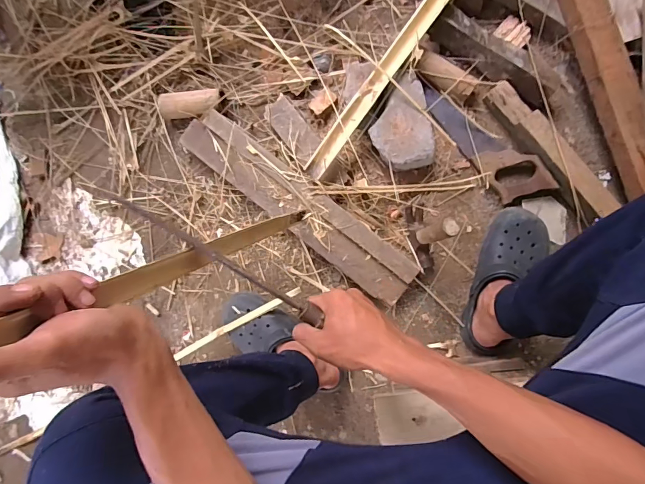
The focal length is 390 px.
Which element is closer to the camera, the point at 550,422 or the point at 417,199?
the point at 550,422

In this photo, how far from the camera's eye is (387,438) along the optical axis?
0.529m

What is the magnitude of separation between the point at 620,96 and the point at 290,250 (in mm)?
659

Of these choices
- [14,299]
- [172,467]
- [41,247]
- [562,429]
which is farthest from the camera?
[41,247]

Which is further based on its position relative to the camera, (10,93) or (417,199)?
(10,93)

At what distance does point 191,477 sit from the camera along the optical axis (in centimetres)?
28.7

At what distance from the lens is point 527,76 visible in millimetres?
707

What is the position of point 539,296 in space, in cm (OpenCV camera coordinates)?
(29.7, 7.5, 53.3)

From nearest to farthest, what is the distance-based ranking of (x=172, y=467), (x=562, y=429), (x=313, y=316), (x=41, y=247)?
(x=172, y=467) < (x=562, y=429) < (x=313, y=316) < (x=41, y=247)

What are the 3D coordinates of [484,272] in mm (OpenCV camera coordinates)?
(299, 57, 720)

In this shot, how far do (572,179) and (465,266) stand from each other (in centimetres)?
24.3

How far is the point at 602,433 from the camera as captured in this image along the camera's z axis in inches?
12.20

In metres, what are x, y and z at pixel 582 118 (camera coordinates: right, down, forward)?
(0.504, -0.240, 0.754)

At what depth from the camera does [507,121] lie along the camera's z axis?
741 mm

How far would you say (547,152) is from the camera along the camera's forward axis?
70.5 centimetres

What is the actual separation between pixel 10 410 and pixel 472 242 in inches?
43.37

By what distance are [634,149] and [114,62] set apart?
1071mm

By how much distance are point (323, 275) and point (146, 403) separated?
0.551 m

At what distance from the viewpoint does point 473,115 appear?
779 mm

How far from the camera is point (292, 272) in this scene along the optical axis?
0.824 metres

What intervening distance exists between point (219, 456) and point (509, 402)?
0.808ft

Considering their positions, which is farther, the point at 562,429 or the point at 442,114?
the point at 442,114

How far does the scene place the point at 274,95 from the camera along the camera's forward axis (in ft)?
2.773
